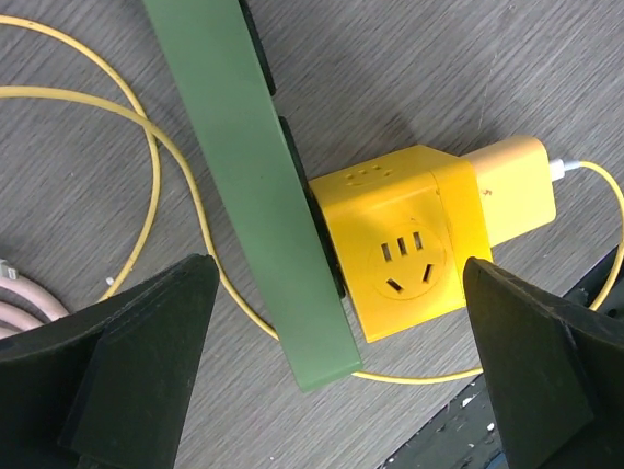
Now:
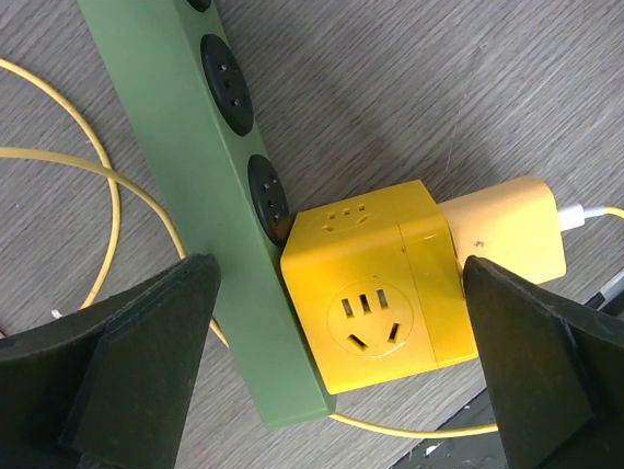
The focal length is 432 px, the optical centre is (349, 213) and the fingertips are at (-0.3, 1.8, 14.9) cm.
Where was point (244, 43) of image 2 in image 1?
[289, 8]
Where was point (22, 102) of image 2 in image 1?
[76, 71]
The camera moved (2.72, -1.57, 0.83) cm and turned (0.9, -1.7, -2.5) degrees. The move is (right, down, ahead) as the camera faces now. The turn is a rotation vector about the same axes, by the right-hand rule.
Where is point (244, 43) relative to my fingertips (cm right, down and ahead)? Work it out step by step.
Match in image 1: (289, 8)
Lens distortion: small
Without the rotation = (289, 8) rotated by (-0.9, 1.7, 2.5) degrees = (311, 15)
Parallax in x = 311 - 244 = 67 px
Pixels from centre = 311 - 349 = -38 px
Depth = (focal length * move right - pixels from centre * move ahead) / parallax = (432 * 2.72 - (-38) * 0.83) / 67 = (1175.04 - (-31.54)) / 67 = 1206.58 / 67 = 18.0 cm
Right of the camera = (x - centre x) * depth / focal length = (244 - 349) * 18.0 / 432 = -4.4 cm
Down from the camera = (y - centre y) * depth / focal length = (43 - 213) * 18.0 / 432 = -7.1 cm
From the fingertips = (right, down, depth) - fingertips = (-4.4, -7.1, 18.0) - (-0.3, 1.8, 14.9) = (-4.1, -8.9, 3.1) cm
Between the fingers? no
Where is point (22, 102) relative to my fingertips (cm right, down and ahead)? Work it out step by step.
Match in image 1: (76, 71)
Lens distortion: small
Without the rotation = (76, 71) rotated by (-0.9, 1.7, 2.5) degrees = (101, 70)
Parallax in x = 101 - 22 = 79 px
Pixels from centre = 101 - 349 = -248 px
Depth = (focal length * move right - pixels from centre * move ahead) / parallax = (432 * 2.72 - (-248) * 0.83) / 79 = (1175.04 - (-205.84)) / 79 = 1380.88 / 79 = 17.5 cm
Right of the camera ≈ -13.4 cm
Down from the camera ≈ -4.6 cm
From the fingertips = (right, down, depth) - fingertips = (-13.4, -4.6, 17.5) - (-0.3, 1.8, 14.9) = (-13.1, -6.4, 2.6) cm
Between the fingers? no
